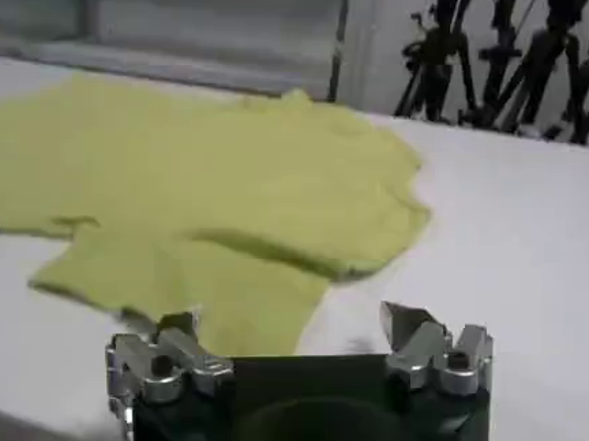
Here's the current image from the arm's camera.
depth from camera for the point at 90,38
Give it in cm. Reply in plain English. The point at 90,38 sits 146.8 centimeters from the camera.
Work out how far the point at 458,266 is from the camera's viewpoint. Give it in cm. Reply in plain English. In this image, the depth of the point at 458,266 is roughly 32.0 centimeters.
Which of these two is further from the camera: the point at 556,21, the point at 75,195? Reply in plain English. In this photo, of the point at 556,21 and the point at 75,195, the more distant one is the point at 556,21.
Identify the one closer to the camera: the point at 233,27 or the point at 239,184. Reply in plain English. For the point at 233,27 versus the point at 239,184, closer to the camera is the point at 239,184.
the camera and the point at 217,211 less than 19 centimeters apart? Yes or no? No.
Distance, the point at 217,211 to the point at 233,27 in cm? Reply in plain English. Going straight from the point at 217,211 to the point at 233,27 covers 128.1 centimeters.
